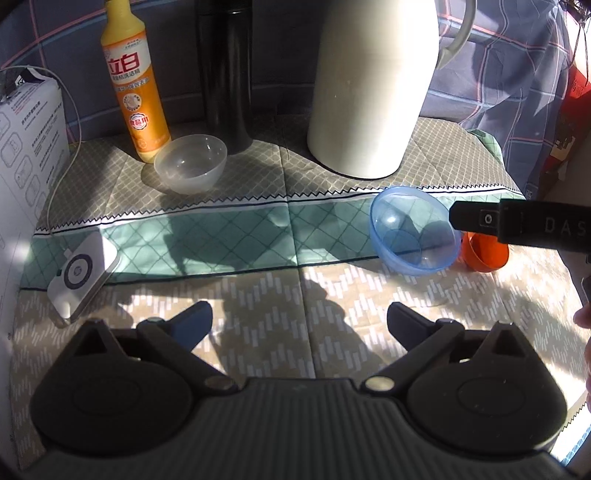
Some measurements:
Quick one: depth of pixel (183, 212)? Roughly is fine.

Around 12 inches

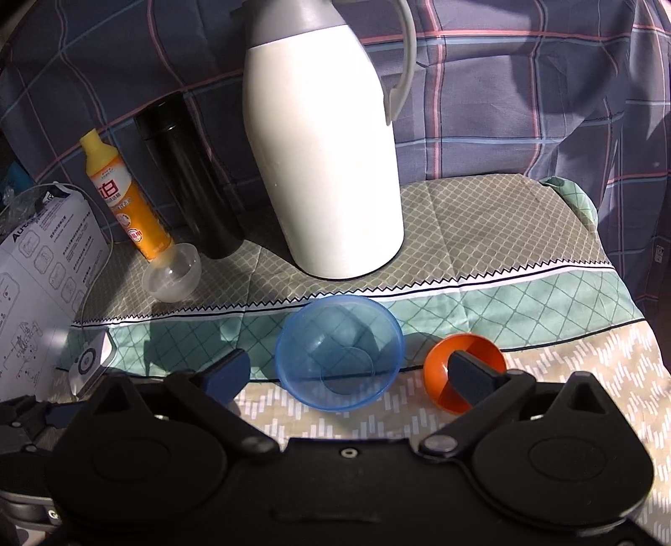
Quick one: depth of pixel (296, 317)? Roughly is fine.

Around 11 inches

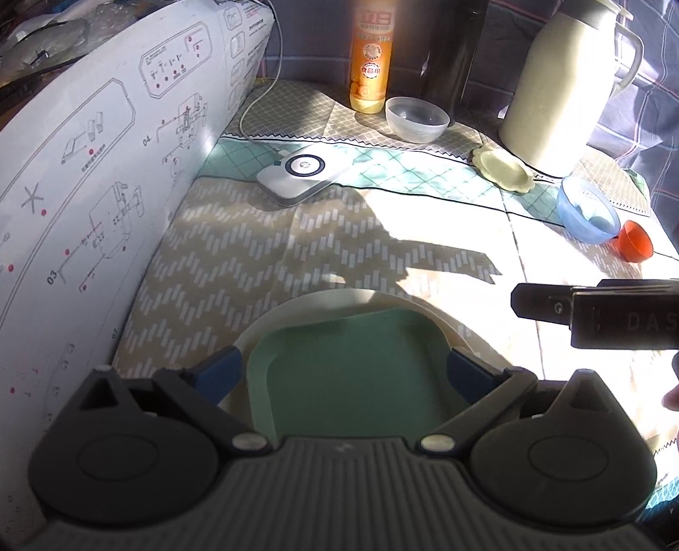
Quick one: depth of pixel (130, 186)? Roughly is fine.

Around 9 inches

